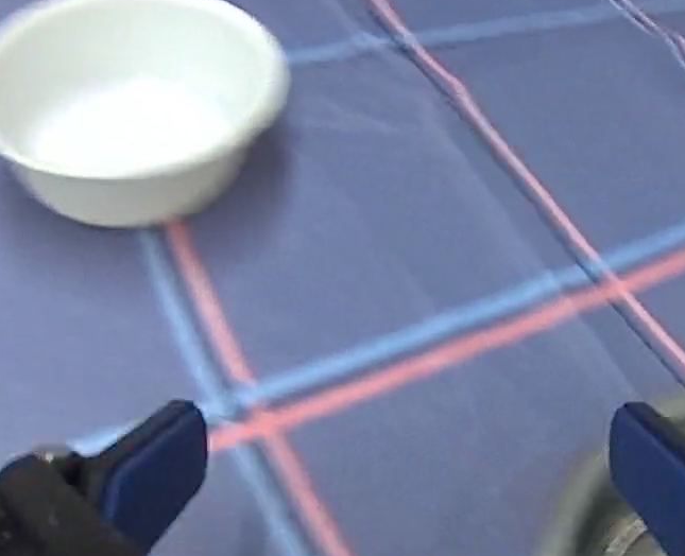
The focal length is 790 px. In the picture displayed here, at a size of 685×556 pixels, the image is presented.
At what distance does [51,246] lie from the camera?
0.269 m

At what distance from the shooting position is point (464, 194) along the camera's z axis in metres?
0.310

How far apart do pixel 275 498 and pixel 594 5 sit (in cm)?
34.6

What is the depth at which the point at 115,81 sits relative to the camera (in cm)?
30.5

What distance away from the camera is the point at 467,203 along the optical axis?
0.306m

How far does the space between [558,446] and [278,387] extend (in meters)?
0.090

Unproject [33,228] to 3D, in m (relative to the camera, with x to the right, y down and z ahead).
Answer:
(-0.113, -0.016, 0.273)

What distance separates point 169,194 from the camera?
0.256 meters

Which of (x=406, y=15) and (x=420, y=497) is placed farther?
(x=406, y=15)

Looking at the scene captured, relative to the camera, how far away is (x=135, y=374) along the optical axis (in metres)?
0.242

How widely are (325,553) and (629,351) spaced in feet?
0.429

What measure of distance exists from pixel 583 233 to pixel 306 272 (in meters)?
0.112

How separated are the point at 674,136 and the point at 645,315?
0.122m

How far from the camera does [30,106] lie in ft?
0.920

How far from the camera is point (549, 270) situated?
0.946 ft

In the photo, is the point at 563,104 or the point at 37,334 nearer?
the point at 37,334

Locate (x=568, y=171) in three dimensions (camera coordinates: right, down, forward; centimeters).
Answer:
(9.7, -4.5, 32.7)

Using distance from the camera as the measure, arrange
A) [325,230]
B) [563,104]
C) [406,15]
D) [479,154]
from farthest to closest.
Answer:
[406,15], [563,104], [479,154], [325,230]

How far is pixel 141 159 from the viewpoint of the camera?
0.296m

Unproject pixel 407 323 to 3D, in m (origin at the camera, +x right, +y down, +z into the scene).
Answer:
(0.022, 0.015, 0.267)

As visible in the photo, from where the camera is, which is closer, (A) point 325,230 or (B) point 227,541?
(B) point 227,541

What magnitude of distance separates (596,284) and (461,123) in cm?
9.8

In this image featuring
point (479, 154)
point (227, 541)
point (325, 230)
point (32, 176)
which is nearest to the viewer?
point (227, 541)
